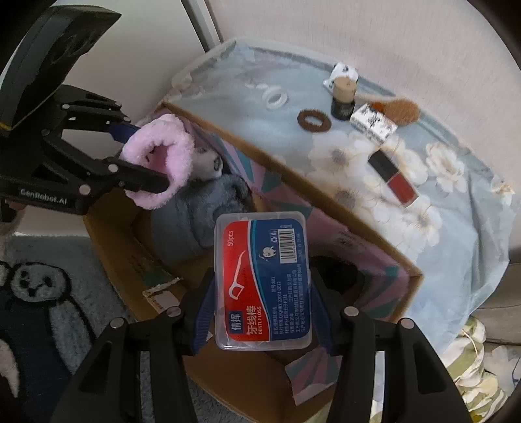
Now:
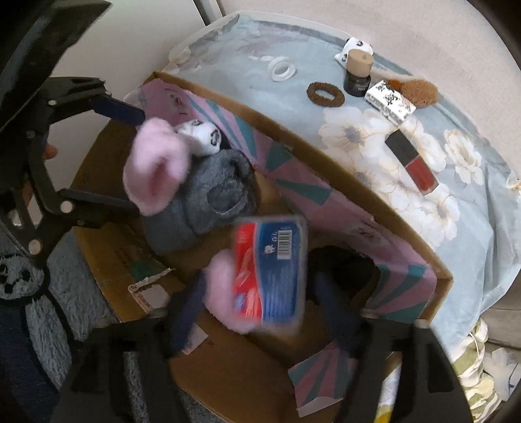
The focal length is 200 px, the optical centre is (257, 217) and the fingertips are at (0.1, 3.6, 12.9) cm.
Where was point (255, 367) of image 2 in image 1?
[255, 366]
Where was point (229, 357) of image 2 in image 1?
[232, 357]
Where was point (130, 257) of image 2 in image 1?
[142, 267]
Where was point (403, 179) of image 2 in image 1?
[385, 194]
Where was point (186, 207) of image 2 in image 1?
[193, 223]
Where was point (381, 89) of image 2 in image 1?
[364, 113]
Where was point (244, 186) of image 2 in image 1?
[243, 206]
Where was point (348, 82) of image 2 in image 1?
[334, 108]
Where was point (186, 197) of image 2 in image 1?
[193, 214]
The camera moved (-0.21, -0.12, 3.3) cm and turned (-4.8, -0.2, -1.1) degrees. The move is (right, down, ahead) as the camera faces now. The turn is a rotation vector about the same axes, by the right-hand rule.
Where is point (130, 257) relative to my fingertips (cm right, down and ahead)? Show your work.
Match in image 1: (142, 267)
Lens distortion: too large to triangulate
Estimated depth ≈ 18.2 cm
Right of the camera ≈ -13.8 cm
Down from the camera ≈ 4.4 cm
From the fingertips = (right, down, depth) − fingertips = (-13.8, 4.4, 18.2) − (0.1, 3.6, 12.9) = (-13.9, 0.8, 5.3) cm
Would the fingertips close on that exact spot? no
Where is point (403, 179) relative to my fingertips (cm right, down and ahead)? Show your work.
Match in image 1: (385, 194)
Lens distortion: too large to triangulate
Estimated depth ≈ 18.3 cm
Right of the camera ≈ 16.8 cm
Down from the camera ≈ -4.4 cm
From the fingertips = (right, down, depth) − fingertips = (16.8, -4.4, 18.3) − (0.1, 3.6, 12.9) = (16.7, -8.0, 5.4) cm
Would the fingertips close on that exact spot? no
